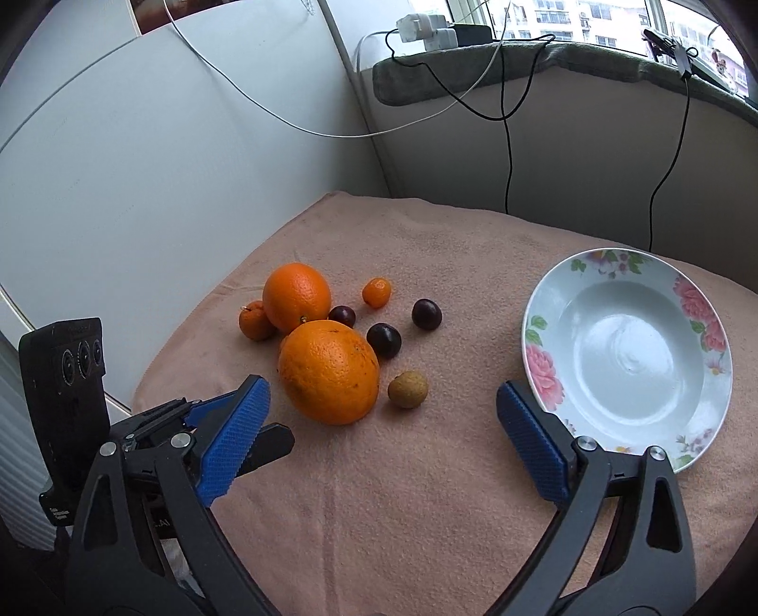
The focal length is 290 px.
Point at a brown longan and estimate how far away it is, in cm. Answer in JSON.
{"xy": [408, 389], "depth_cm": 18.0}
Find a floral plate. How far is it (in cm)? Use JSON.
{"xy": [625, 350], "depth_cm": 15.5}
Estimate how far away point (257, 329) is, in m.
0.27
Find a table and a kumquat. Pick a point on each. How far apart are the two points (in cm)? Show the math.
Table: pixel (426, 497), depth ≈ 14.3 cm
Kumquat: pixel (377, 293), depth ≈ 25.8 cm
Gap in the image plane ≈ 12.7 cm
Depth gap = 25.8 - 14.3 = 11.5 cm
Distance = √(gap in the image plane² + depth gap²) = √(12.7² + 11.5²) = 17.1 cm
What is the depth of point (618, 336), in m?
0.16
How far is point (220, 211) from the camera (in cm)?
34.0
